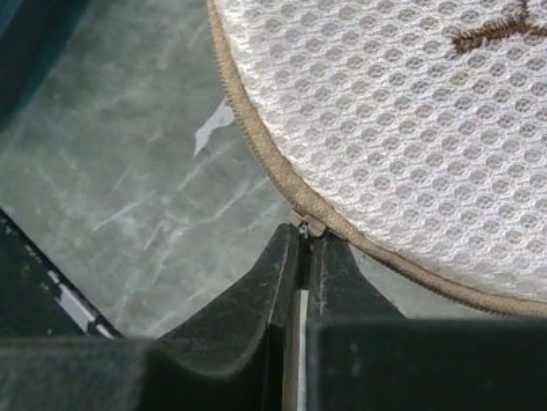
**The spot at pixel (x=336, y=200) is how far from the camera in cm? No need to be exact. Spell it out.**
Thirteen centimetres

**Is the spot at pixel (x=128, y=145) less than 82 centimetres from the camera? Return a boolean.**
True

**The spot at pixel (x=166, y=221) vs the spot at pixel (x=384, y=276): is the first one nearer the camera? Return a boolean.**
False

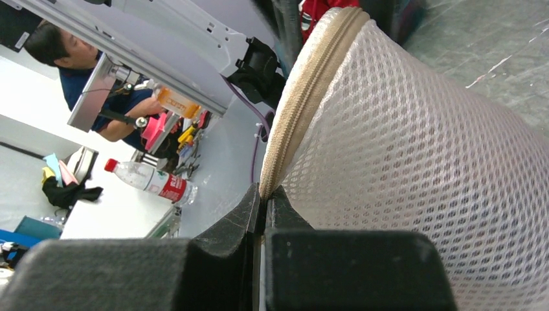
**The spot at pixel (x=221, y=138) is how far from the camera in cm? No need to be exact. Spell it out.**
Eighty centimetres

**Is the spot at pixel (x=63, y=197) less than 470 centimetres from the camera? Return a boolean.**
True

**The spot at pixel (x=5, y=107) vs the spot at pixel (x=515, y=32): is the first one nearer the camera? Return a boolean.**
False

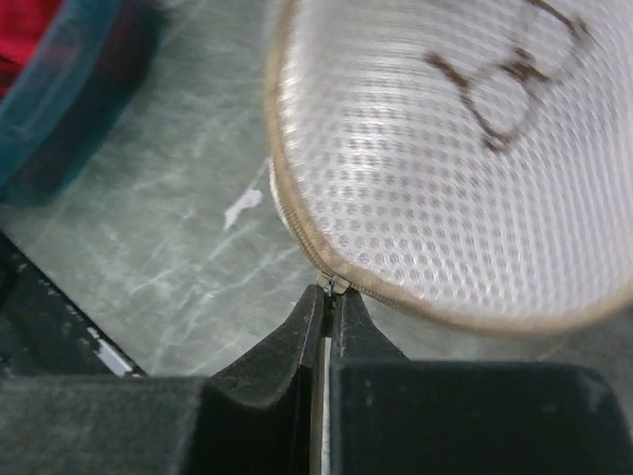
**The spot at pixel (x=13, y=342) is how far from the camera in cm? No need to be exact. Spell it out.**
Thirty-five centimetres

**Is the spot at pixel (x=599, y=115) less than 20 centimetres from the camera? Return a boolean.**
True

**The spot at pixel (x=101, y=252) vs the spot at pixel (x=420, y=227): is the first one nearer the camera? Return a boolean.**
False

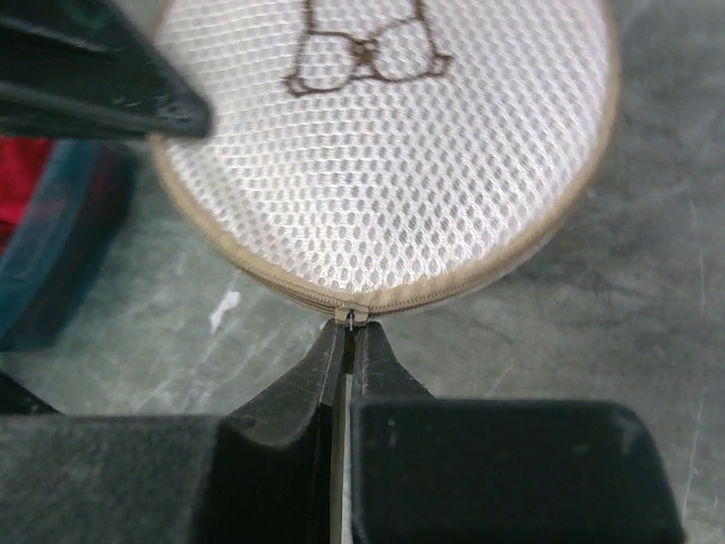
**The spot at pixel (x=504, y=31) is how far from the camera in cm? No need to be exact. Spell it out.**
Fifteen centimetres

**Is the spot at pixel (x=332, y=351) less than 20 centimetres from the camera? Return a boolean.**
True

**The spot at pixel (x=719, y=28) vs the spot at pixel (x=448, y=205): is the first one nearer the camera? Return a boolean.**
False

